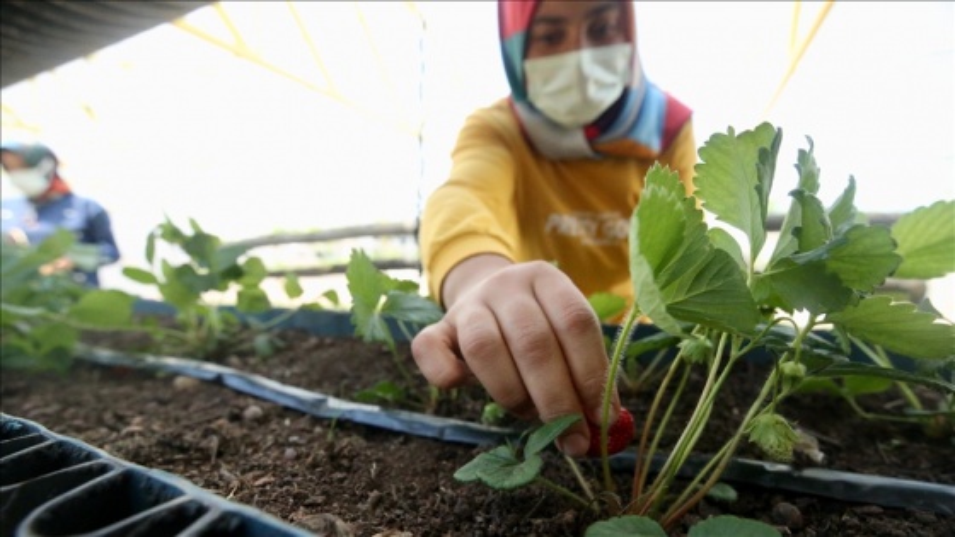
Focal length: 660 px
Relative to the camera, is the surface at (582, 242) nearer than the plant stem @ (688, 432)? Answer yes or no.
No.
Measured from the camera, is the yellow sweatshirt @ (539, 205) farther than the white face mask @ (578, 82)? Answer yes or no.
Yes.
How far from the camera would you say the surface at (561, 203) is? Report lengths in centimetres.
86.9 cm.
